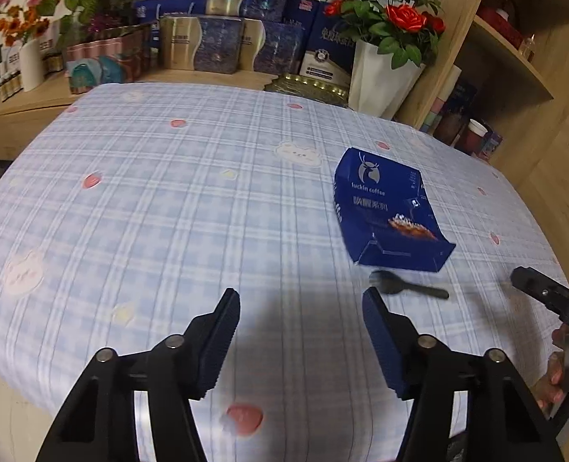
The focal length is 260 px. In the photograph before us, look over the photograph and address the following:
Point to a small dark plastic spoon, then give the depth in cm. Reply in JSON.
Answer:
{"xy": [407, 287], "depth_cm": 23.7}

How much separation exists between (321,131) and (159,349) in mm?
404

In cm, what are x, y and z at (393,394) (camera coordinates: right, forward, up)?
(8.7, 16.5, -13.6)

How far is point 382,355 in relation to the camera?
8.1 centimetres

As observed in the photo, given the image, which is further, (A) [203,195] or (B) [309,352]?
(A) [203,195]

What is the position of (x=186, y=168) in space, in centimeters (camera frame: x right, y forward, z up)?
(-11.6, 28.0, 7.2)

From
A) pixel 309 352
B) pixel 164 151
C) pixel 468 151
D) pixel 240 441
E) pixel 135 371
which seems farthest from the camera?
pixel 468 151

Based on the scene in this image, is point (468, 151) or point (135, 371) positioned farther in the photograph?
point (468, 151)

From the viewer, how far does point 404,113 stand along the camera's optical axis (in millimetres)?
559

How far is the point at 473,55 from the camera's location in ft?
1.871

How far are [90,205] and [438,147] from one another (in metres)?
0.681

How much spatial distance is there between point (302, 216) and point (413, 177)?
0.173m

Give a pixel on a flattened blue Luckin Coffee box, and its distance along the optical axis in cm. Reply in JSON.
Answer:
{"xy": [387, 213], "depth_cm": 28.0}

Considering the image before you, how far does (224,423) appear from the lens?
0.135 meters

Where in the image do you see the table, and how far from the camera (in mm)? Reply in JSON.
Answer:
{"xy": [156, 199], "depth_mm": 243}

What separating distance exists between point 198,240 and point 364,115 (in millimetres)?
466

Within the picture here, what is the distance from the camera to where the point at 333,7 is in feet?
1.348

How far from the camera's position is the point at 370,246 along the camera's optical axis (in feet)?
0.738

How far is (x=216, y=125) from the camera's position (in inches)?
13.85

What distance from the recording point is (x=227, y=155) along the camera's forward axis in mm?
310
